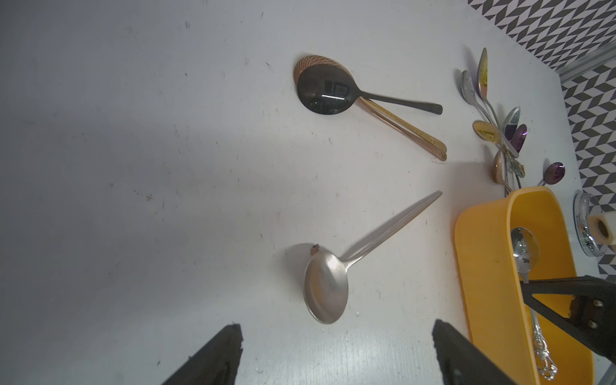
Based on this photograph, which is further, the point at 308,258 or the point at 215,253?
the point at 308,258

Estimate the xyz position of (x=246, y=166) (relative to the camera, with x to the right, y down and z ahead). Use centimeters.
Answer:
(-6.2, -2.8, 17.3)

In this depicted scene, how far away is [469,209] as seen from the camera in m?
0.274

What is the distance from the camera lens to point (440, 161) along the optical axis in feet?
0.960

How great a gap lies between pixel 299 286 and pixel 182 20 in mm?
219

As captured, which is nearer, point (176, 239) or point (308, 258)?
point (176, 239)

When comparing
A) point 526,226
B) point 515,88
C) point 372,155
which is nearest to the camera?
point 372,155

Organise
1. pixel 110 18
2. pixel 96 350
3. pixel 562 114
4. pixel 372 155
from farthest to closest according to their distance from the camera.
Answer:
pixel 562 114 → pixel 372 155 → pixel 110 18 → pixel 96 350

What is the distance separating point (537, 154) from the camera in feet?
1.511

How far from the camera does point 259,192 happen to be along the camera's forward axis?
17.4cm

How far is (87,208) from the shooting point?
12.8 centimetres

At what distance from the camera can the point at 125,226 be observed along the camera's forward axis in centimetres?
13.4

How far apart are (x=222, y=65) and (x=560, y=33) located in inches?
28.83

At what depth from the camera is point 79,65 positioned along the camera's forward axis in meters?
0.137

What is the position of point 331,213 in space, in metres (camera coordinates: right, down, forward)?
(0.007, 0.009, 0.202)

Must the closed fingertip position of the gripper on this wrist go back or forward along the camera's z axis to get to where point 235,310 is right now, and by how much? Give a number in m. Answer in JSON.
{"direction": "forward", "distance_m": 0.058}

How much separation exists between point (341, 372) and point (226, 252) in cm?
13.5

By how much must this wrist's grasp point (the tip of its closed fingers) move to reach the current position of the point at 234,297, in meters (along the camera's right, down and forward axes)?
(-0.064, 0.012, 0.059)

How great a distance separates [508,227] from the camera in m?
0.219

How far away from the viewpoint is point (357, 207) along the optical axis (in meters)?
0.216

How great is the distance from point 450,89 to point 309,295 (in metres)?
0.354

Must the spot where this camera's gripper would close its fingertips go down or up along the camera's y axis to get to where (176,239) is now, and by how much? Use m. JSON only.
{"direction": "up", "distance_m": 0.028}

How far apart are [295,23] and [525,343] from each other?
0.373 m

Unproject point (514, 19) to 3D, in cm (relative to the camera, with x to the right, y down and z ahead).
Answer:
(38.5, -35.4, 43.8)

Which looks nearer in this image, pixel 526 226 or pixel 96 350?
pixel 96 350

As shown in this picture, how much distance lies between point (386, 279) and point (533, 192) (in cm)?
21.6

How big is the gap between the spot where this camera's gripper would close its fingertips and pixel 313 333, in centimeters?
9.6
